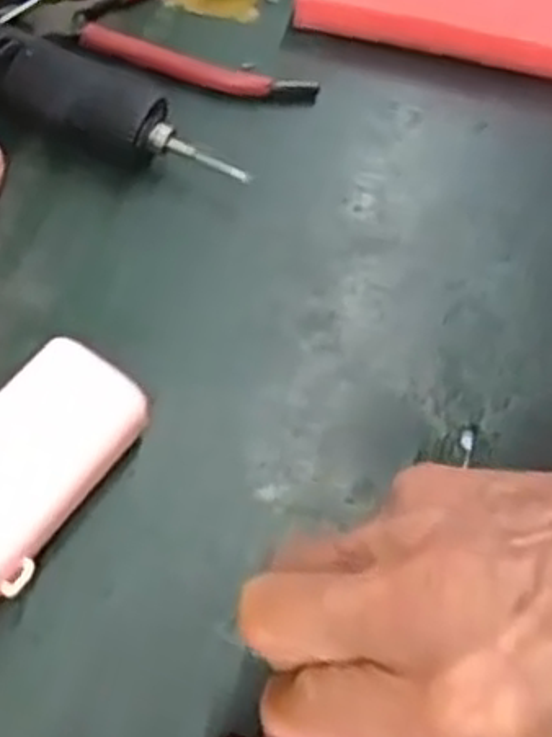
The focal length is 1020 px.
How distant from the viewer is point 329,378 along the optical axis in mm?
389

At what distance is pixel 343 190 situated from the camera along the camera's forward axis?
432 millimetres

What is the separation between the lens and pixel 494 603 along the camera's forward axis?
0.27 metres

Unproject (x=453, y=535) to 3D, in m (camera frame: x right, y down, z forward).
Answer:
(0.043, 0.039, 0.279)

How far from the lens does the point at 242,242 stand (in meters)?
0.42

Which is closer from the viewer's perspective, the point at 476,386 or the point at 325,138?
the point at 476,386

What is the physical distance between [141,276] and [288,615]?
0.17 m

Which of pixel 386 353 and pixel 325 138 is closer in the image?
pixel 386 353

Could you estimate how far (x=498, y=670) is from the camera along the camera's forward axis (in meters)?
0.26

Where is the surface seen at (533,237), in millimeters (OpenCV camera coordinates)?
(103, -55, 431)

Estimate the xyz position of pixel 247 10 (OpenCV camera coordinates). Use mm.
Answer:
(-12, -170, 470)

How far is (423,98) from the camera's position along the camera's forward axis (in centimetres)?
46.4

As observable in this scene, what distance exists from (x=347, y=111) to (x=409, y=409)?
141 millimetres

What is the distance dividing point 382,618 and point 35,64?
262 mm

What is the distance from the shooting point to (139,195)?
1.381 feet

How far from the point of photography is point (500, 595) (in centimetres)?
26.6

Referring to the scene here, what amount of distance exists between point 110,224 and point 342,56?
14.4 cm

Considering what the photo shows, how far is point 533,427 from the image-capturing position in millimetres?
387

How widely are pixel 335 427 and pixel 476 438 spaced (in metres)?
0.05

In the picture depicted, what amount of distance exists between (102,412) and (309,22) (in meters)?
0.22
